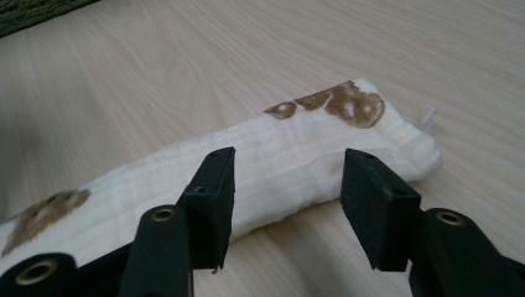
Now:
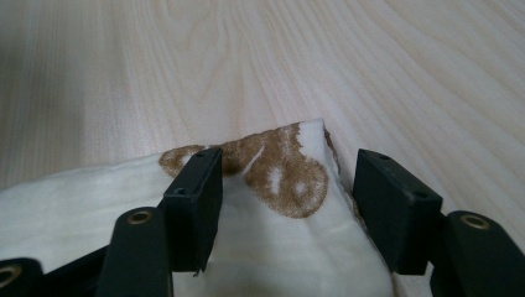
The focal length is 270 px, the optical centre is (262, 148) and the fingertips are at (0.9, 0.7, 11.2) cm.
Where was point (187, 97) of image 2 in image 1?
[179, 112]
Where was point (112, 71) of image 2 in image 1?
[115, 112]
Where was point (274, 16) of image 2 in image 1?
[222, 51]
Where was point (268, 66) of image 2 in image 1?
[229, 80]
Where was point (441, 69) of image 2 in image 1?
[337, 55]
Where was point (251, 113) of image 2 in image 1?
[228, 109]
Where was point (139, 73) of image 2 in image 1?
[137, 107]
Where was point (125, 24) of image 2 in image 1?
[114, 81]
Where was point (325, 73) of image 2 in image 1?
[268, 75]
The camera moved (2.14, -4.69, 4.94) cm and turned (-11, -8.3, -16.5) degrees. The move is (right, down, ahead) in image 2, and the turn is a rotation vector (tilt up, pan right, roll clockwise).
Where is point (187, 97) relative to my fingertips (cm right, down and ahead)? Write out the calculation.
Same point in image 1: (179, 112)
Lens distortion: small
With the camera's turn undone = (179, 112) rotated by (11, 8.3, 16.5) degrees = (238, 42)
Parallax in y = 42 − 97 = -55 px
Pixels from centre = 42 − 148 = -106 px
Depth = (focal length × move down − pixels from centre × move ahead) / parallax = (270 × (-4.69) − (-106) × 4.94) / (-55) = (-1266.3 − (-523.64)) / (-55) = -742.66 / (-55) = 13.5 cm
Right of the camera = (x − centre x) × depth / focal length = (187 − 262) × 13.5 / 270 = -3.8 cm
Down from the camera = (y − centre y) × depth / focal length = (97 − 148) × 13.5 / 270 = -2.5 cm
From the fingertips = (right, down, depth) − fingertips = (-3.8, -2.5, 13.5) − (0.9, 0.7, 11.2) = (-4.7, -3.2, 2.3) cm
Would closing now pinch that exact spot? no
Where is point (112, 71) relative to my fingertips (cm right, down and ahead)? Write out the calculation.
Same point in image 1: (115, 112)
Lens distortion: small
With the camera's turn undone = (115, 112) rotated by (11, 8.3, 16.5) degrees = (178, 26)
Parallax in x = 178 − 112 = 66 px
Pixels from centre = 178 − 262 = -84 px
Depth = (focal length × move right − pixels from centre × move ahead) / parallax = (270 × 2.14 − (-84) × 4.94) / 66 = (577.8 − (-414.96)) / 66 = 992.76 / 66 = 15.0 cm
Right of the camera = (x − centre x) × depth / focal length = (112 − 262) × 15.0 / 270 = -8.3 cm
Down from the camera = (y − centre y) × depth / focal length = (71 − 148) × 15.0 / 270 = -4.3 cm
From the fingertips = (right, down, depth) − fingertips = (-8.3, -4.3, 15.0) − (0.9, 0.7, 11.2) = (-9.2, -5.0, 3.8) cm
Would closing now pinch that exact spot? no
